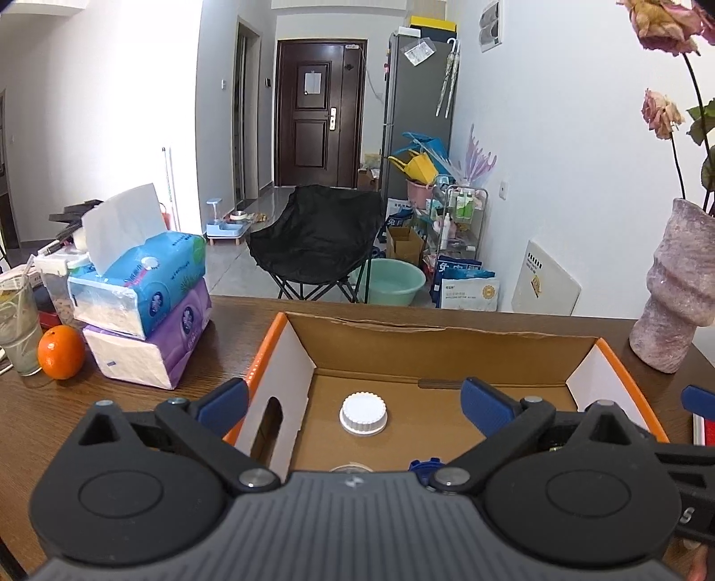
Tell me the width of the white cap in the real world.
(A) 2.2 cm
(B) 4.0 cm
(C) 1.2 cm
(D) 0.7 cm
B

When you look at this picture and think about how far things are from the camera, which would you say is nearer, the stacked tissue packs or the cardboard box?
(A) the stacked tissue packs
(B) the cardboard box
A

